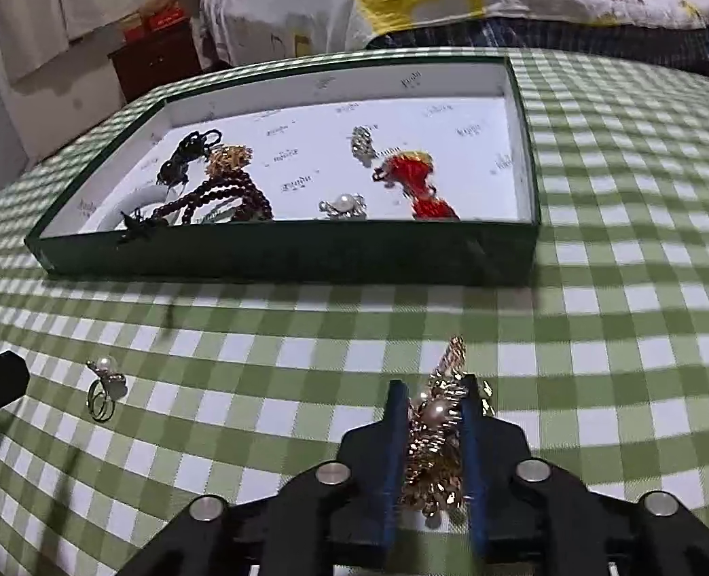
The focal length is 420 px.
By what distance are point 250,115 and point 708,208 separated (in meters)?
0.361

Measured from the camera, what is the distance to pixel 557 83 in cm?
32.3

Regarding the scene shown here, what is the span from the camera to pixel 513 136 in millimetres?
226

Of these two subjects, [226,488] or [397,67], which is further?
[397,67]

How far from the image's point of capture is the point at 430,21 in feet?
1.725

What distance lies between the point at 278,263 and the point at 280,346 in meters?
0.037

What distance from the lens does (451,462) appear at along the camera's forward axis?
111 mm

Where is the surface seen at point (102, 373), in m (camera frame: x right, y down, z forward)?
(-0.118, 0.038, 0.163)

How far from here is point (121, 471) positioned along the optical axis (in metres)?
0.142

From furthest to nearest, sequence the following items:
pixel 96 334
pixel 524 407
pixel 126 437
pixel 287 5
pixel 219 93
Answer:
pixel 287 5 > pixel 219 93 > pixel 96 334 > pixel 126 437 > pixel 524 407

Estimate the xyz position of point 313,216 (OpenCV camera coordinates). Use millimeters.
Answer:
(-23, -38, 222)

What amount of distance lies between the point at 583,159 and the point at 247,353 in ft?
0.719

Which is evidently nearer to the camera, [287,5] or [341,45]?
[341,45]

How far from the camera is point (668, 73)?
1.145 ft

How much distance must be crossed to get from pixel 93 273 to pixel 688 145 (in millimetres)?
422

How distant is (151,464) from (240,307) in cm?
8.2

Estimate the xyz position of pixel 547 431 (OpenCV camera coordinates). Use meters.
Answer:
(0.062, 0.048, 0.122)

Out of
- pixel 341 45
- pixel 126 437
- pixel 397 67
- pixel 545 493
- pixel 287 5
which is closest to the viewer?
pixel 545 493

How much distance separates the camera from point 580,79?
0.339 meters

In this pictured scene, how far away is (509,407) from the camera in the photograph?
131 mm

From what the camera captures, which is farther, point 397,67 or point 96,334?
point 397,67

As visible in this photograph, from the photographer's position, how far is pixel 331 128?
11.53 inches

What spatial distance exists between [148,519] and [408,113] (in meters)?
0.294
